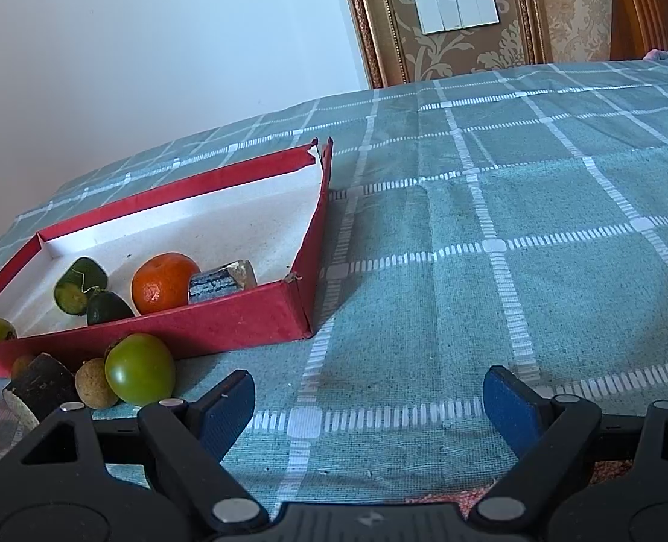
Between the point at column 47, row 302 and the small tan round fruit at column 95, row 380, which is at greater depth? Answer in a sentence.
Answer:
The point at column 47, row 302 is more distant.
Range to the dark brown chunk at column 38, row 383? A rough figure will do. Tell me briefly.
Answer:
0.19m.
Now find how far the dark brown chunk at column 38, row 383 is from the small tan round fruit at column 95, row 380. A rough figure will do. Tell me briefly.
Answer:
Just about 0.03m.
Verify: the point at column 542, row 351 has smaller depth from the camera than the point at column 563, row 87. (yes/no)
Answer:
Yes
